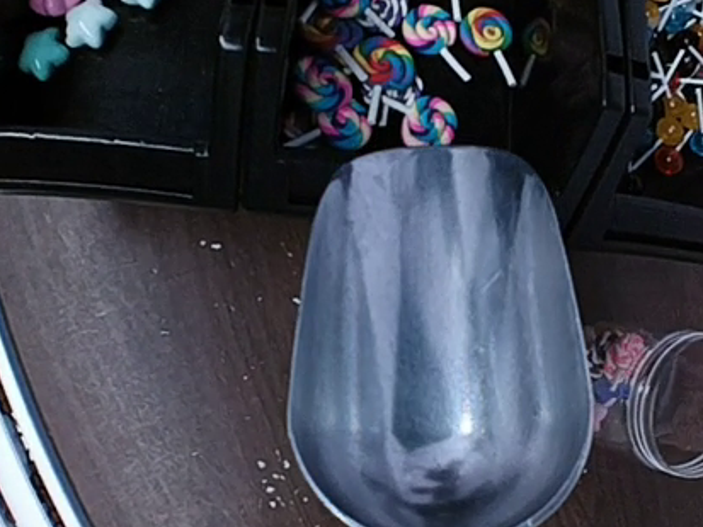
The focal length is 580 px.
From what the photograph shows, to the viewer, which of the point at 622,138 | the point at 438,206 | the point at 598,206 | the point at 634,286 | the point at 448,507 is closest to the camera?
the point at 448,507

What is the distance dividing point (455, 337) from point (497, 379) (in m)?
0.01

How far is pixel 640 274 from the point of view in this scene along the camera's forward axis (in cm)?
32.5

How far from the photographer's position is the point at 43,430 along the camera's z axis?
275 mm

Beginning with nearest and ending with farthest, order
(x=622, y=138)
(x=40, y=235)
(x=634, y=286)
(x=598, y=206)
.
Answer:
(x=622, y=138), (x=598, y=206), (x=40, y=235), (x=634, y=286)

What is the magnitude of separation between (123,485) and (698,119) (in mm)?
357

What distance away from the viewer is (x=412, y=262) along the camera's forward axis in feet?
0.42

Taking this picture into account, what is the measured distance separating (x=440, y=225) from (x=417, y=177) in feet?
0.05

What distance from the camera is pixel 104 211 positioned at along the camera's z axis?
0.935ft

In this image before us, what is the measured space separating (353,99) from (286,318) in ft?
0.41

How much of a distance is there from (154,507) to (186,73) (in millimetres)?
218

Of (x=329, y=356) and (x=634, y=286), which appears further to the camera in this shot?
(x=634, y=286)

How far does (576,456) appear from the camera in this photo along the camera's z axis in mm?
93

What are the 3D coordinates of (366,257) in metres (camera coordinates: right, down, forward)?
(0.003, -0.001, 0.130)

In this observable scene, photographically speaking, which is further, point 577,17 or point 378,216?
point 577,17

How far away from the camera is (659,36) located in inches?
9.68

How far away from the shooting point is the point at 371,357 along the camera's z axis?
4.46 inches

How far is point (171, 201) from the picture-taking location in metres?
0.20

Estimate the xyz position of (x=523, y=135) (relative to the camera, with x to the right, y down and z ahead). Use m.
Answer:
(0.073, -0.055, 0.235)

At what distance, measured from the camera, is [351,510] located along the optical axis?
3.58 inches

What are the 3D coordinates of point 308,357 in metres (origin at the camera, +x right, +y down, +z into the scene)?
(-0.008, 0.018, 0.111)

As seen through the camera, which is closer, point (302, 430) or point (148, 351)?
point (302, 430)

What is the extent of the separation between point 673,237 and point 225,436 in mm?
237
